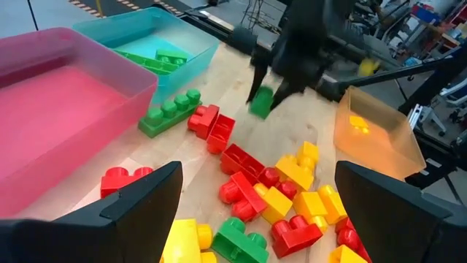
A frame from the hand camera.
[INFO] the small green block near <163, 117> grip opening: 4.1 centimetres.
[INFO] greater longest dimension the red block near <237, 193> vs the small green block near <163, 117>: The small green block.
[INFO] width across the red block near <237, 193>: 4.0 centimetres.
